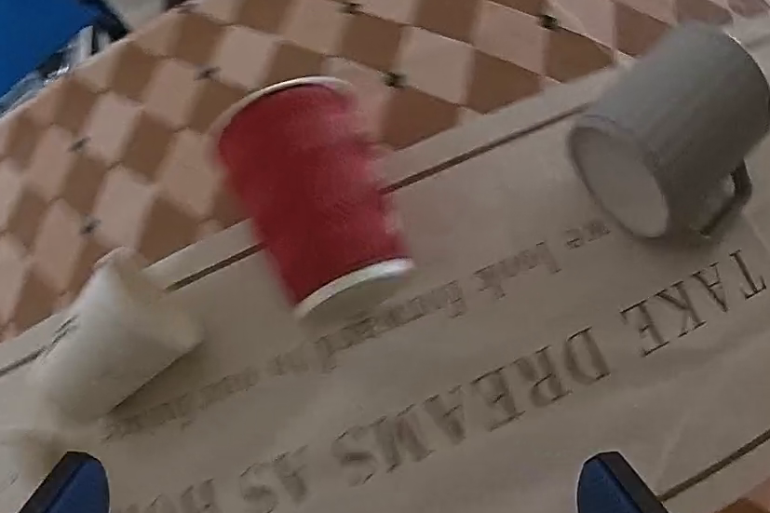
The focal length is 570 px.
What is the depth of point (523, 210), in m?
0.326
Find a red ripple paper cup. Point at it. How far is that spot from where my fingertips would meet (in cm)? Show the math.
Where the fingertips would meet: at (337, 439), depth ≈ 13.1 cm
Red ripple paper cup: at (296, 155), depth ≈ 28.6 cm
Forward = object depth - fingertip depth = 28.6 - 13.1 = 15.5 cm
Right of the fingertips ≈ -2.1 cm
Down from the fingertips ≈ -10.3 cm
Straight-line distance = sqrt(forward^2 + right^2 + down^2) = sqrt(15.5^2 + (-2.1)^2 + (-10.3)^2) = 18.7 cm
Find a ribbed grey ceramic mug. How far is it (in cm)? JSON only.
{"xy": [658, 151], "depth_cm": 23.9}
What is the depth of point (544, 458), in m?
0.281
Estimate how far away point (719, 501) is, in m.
0.247
